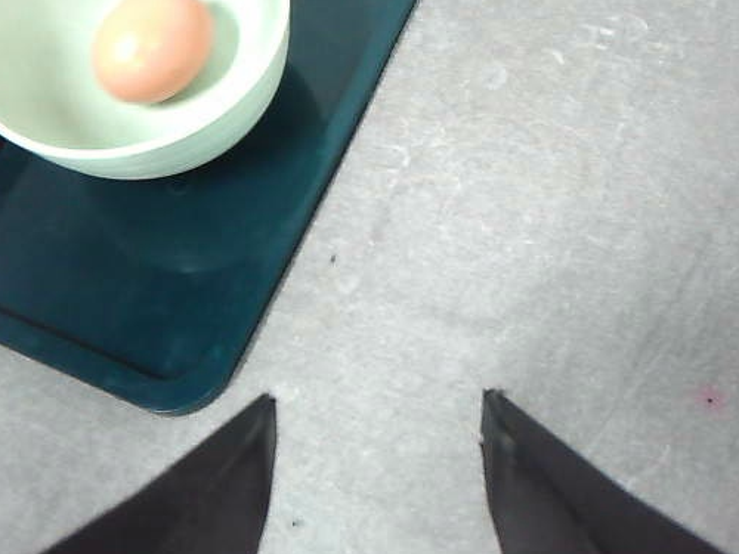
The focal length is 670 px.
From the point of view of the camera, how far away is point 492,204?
293 millimetres

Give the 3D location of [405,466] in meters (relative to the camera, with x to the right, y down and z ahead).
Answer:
(0.014, 0.073, 0.259)

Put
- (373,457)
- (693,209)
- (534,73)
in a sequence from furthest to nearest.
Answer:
(534,73) > (693,209) > (373,457)

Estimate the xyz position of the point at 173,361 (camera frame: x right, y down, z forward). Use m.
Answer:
(-0.080, 0.034, 0.276)

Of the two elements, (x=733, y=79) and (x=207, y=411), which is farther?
(x=733, y=79)

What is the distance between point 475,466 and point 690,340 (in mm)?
99

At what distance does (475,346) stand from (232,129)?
131 mm

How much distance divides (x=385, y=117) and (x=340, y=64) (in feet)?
0.12

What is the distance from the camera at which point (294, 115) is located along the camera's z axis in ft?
1.03

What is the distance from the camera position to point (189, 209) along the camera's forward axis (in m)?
0.30

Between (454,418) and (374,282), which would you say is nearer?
(454,418)

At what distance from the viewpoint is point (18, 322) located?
28.6 centimetres

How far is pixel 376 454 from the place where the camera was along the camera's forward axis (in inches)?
10.30

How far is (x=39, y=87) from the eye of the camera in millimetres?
284

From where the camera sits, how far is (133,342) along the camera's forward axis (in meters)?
0.28

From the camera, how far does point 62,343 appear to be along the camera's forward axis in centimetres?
28.0

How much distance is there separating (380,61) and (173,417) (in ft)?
0.61

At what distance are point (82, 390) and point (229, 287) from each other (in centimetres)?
7.3

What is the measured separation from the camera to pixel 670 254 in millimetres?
279

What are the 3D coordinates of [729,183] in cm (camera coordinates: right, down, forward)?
(15.5, -4.0, 28.7)

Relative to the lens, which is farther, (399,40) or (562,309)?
(399,40)

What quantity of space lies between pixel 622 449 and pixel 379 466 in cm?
9.2

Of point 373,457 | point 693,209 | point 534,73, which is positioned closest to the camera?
point 373,457
